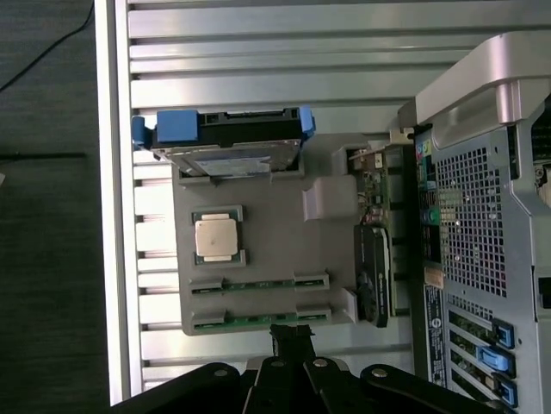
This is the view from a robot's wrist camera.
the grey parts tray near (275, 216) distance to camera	14.6 inches.
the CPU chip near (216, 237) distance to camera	14.0 inches.
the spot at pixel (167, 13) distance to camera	15.1 inches.
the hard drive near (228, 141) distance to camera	8.8 inches.
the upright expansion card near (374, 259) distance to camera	11.8 inches.
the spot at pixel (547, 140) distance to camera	14.4 inches.
